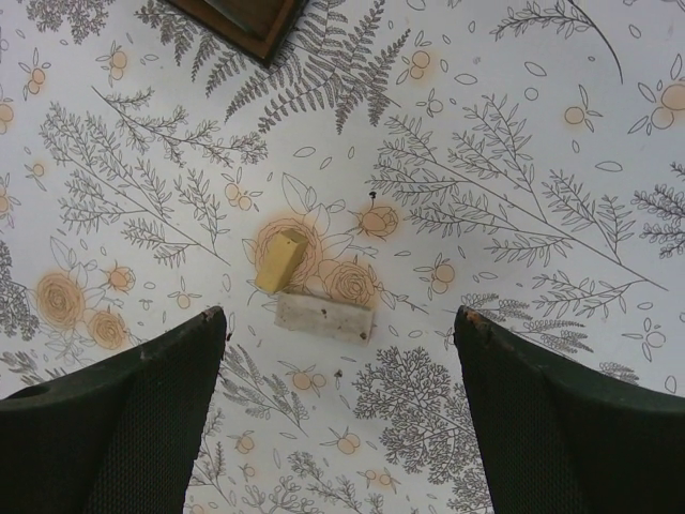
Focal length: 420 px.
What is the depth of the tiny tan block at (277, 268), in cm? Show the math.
Real size ~ 3.6 cm
Edges: (268, 293), (294, 230)
Size in pixels = sqrt((294 - 268)**2 + (293 - 230)**2) = 68 px
Depth = focal length * real size / size in pixels = 420 * 3.6 / 68 = 22.2 cm
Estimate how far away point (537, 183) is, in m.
0.21
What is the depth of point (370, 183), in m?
0.23
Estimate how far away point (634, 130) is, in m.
0.19
